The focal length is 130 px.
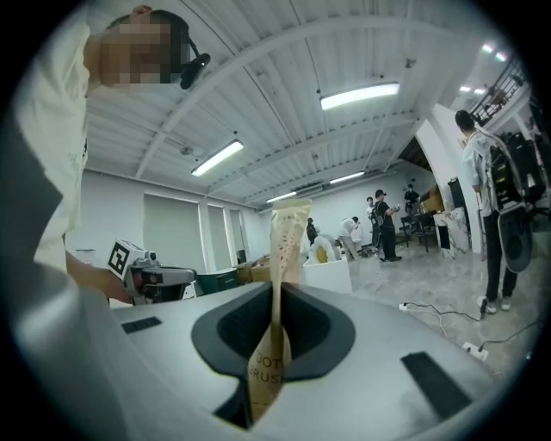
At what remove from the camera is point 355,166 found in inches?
144.36

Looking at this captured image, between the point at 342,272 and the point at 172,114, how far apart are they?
3386 millimetres

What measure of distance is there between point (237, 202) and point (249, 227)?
111.8 centimetres

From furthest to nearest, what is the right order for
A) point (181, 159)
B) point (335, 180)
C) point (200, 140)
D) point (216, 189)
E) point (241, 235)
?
point (241, 235) > point (335, 180) > point (216, 189) > point (181, 159) > point (200, 140)

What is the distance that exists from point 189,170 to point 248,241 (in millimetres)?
3155

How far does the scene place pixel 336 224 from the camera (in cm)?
476.2

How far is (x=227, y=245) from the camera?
435.3 centimetres

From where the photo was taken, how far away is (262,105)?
1.53m

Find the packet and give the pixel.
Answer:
(286, 250)

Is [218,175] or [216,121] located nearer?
[216,121]

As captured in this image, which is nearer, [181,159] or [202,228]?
[181,159]

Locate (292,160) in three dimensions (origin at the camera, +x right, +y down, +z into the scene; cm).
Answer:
(43.1, -143.0, 319.5)

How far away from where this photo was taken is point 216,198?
4.26 metres

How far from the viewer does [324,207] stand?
496.2 cm

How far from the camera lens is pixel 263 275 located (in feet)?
11.07

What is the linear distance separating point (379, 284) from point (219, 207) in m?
4.92

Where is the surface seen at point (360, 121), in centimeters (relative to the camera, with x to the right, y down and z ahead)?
(171.7, -191.9, 198.6)

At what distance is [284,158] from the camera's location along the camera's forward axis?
2717 millimetres
